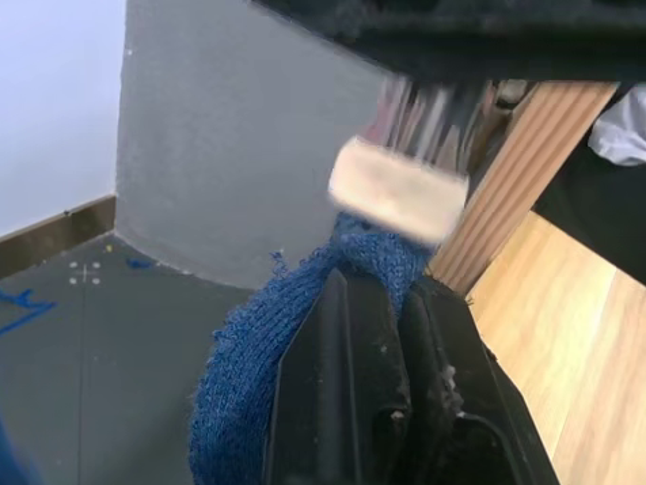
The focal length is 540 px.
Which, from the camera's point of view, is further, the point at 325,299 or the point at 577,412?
the point at 577,412

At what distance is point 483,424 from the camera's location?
0.061 m

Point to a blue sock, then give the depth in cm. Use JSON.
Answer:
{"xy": [255, 393], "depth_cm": 8.7}

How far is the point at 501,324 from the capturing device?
386 mm

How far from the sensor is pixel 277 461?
0.192 ft

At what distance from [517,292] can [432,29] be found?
1.239 ft

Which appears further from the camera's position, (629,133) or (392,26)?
(629,133)

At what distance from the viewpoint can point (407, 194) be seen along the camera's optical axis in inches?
3.35

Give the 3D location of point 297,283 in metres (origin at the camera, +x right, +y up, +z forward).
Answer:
(-0.004, -0.007, 0.093)

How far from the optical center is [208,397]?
9.3 cm

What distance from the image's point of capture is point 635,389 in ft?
1.163

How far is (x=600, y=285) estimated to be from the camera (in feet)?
1.403

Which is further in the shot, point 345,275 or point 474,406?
point 345,275

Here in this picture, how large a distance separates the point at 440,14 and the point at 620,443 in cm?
34.3

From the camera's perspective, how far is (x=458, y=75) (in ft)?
0.233

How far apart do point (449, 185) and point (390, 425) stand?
0.129 ft

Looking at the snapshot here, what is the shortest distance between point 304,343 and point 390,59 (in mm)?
40

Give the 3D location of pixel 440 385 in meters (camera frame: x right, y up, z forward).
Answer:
(0.014, -0.018, 0.065)
